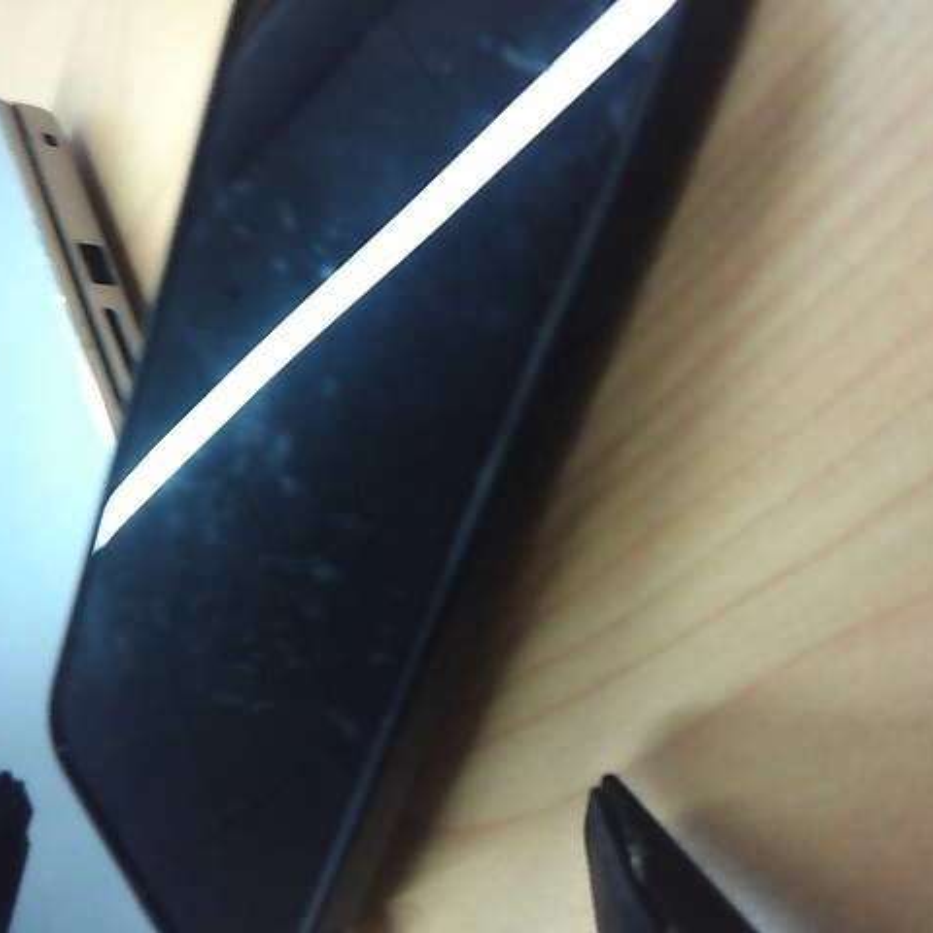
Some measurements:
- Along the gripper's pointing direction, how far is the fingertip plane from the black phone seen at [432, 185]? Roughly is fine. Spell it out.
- Five centimetres
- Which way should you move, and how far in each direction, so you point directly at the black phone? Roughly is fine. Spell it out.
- Right: one centimetre and up: five centimetres
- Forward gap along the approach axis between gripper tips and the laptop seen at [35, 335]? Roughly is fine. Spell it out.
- Thirteen centimetres
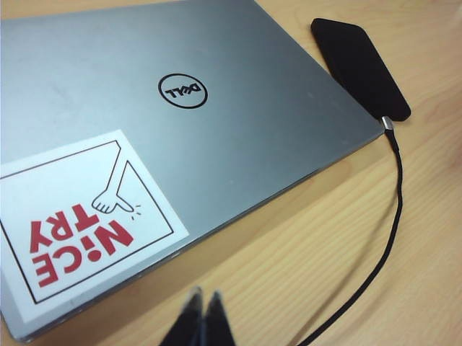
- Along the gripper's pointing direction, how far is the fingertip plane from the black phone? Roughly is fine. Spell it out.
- Thirty-four centimetres
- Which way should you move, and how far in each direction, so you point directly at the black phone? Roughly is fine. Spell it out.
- Right: fifteen centimetres and up: zero centimetres
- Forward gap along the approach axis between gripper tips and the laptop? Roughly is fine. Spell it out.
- Seventeen centimetres
